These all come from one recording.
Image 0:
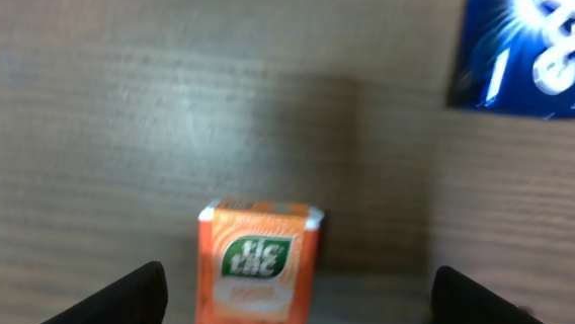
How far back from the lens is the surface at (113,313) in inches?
Estimated at 3.0 inches.
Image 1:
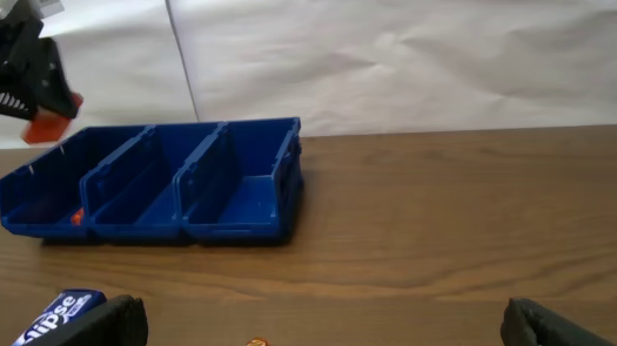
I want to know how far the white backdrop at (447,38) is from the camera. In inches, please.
It's 21.0 inches away.
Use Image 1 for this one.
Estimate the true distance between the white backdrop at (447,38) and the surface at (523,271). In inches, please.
Around 13.7 inches.
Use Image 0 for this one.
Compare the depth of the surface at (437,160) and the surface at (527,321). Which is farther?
The surface at (437,160) is the farther one.
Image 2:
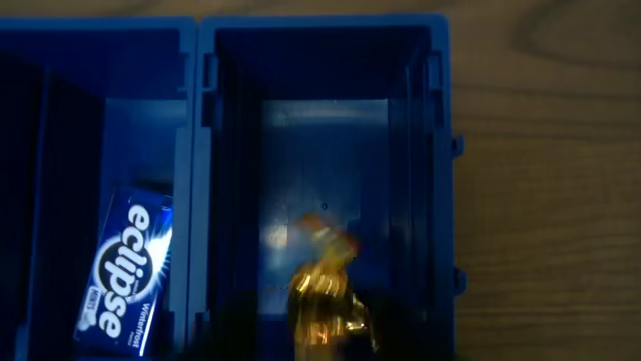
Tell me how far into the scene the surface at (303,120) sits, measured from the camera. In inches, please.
Estimated at 8.2 inches.
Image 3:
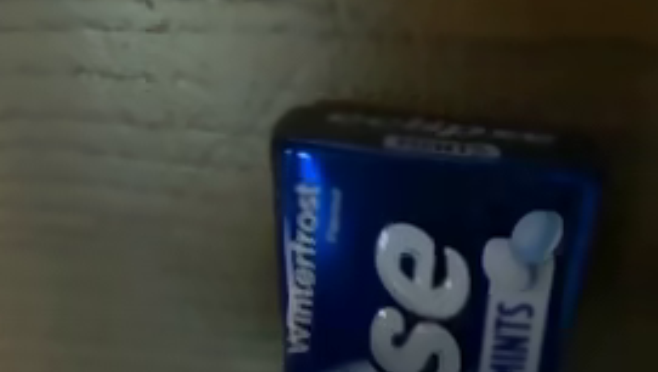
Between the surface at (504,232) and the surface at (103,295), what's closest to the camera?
The surface at (504,232) is nearer the lens.
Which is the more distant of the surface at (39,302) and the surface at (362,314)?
The surface at (39,302), I'd say.
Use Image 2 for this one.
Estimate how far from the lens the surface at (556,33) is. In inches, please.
Close to 8.6 inches.
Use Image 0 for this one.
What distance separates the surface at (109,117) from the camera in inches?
4.4 inches from the camera.
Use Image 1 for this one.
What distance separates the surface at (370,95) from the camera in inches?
The camera is 23.0 inches from the surface at (370,95).
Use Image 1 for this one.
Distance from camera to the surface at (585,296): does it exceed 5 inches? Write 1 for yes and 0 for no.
1
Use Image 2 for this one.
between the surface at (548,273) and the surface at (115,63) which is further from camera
Probably the surface at (548,273).
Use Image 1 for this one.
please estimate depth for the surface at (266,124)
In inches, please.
Somewhere near 19.2 inches.
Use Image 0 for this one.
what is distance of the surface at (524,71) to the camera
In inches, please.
4.0 inches.
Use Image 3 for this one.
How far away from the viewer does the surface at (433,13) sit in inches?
About 4.2 inches from the camera.
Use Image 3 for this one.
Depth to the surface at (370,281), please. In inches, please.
3.6 inches, roughly.
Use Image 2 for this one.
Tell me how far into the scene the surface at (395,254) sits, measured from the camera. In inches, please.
Roughly 7.3 inches.
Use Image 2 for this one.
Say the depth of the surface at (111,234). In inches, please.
It's roughly 7.1 inches from the lens.
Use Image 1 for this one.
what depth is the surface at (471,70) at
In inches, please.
Roughly 21.6 inches.
